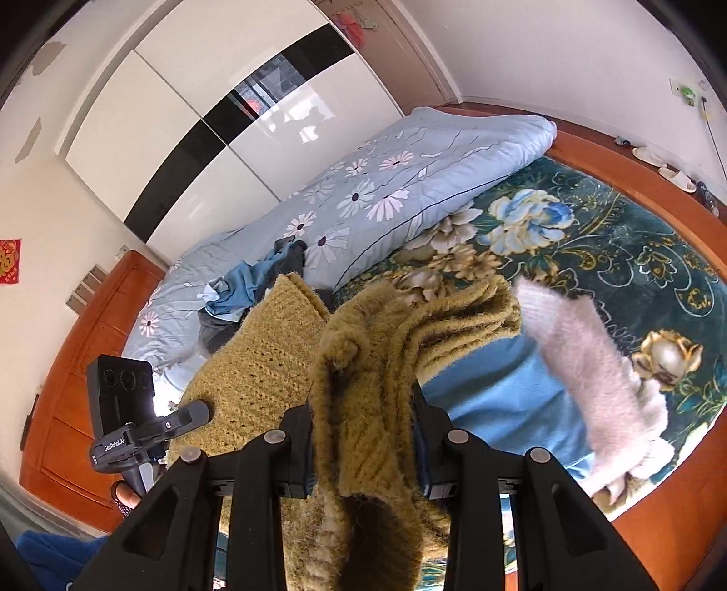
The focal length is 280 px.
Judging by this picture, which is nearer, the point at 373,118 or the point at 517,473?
the point at 517,473

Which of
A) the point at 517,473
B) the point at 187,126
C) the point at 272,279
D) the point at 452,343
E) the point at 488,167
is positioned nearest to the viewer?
the point at 517,473

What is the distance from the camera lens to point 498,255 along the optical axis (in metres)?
0.446

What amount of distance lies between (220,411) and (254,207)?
6.150 ft

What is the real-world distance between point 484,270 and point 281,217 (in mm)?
1095

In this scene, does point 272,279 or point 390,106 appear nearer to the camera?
point 272,279

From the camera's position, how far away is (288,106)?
1.330 meters

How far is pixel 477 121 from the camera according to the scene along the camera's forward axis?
67.6 centimetres

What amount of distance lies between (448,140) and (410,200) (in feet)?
1.199

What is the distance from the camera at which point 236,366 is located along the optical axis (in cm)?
16.1

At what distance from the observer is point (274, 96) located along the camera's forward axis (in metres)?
1.269

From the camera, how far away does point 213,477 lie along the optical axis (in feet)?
0.207

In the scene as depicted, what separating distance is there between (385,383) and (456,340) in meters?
0.043

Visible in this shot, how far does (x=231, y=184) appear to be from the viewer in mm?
1578

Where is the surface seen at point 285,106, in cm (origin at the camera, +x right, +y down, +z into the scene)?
(-47.8, -127.6, 132.8)

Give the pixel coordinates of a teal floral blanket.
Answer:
(614, 237)

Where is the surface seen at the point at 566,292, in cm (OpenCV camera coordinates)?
(29.9, -3.2, 33.0)

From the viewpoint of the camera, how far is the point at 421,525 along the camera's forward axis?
7.2cm

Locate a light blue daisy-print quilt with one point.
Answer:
[386, 191]

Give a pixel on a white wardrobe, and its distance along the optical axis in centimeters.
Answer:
[227,91], 116.3 centimeters
